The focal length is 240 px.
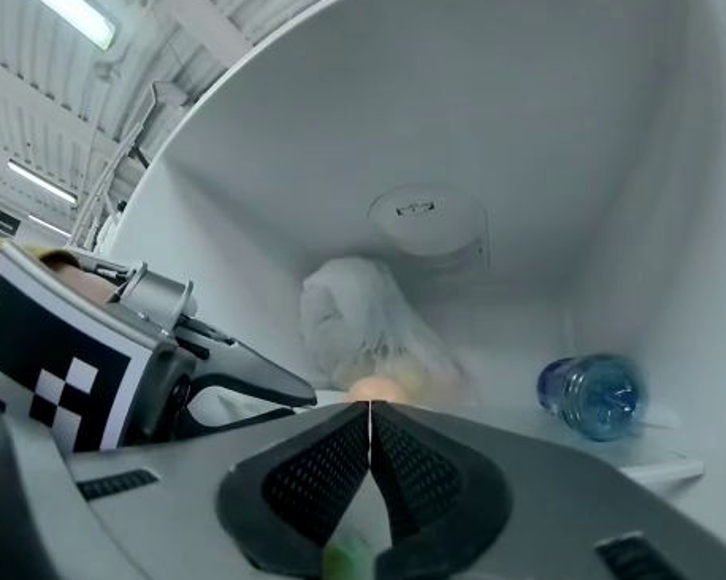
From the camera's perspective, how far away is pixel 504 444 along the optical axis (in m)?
0.063

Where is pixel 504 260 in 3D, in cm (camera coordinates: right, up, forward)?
(18.7, 3.9, 28.6)

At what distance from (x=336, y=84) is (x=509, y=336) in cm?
39.8

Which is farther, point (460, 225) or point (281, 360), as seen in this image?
point (281, 360)

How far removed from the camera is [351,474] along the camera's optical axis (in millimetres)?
90

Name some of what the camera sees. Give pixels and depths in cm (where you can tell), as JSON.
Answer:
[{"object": "egg", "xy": [373, 387]}, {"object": "white plastic bag", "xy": [359, 312], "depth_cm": 28.8}, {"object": "blue water bottle", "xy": [593, 393]}]

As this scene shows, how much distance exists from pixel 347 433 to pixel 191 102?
2.181 meters

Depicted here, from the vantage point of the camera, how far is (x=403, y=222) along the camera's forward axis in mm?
244

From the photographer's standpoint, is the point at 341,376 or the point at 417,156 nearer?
the point at 417,156

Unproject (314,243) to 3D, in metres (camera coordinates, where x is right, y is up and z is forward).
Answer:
(-0.066, 0.064, 0.323)

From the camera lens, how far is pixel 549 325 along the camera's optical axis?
12.68 inches

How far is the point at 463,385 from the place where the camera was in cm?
33.7

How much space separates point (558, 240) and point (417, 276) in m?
0.199

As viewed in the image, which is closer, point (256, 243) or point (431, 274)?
point (256, 243)

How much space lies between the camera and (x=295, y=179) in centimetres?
21.6

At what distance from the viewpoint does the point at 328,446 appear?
7.6cm

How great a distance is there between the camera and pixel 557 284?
30.8 centimetres

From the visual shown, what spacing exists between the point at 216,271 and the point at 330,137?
0.193m
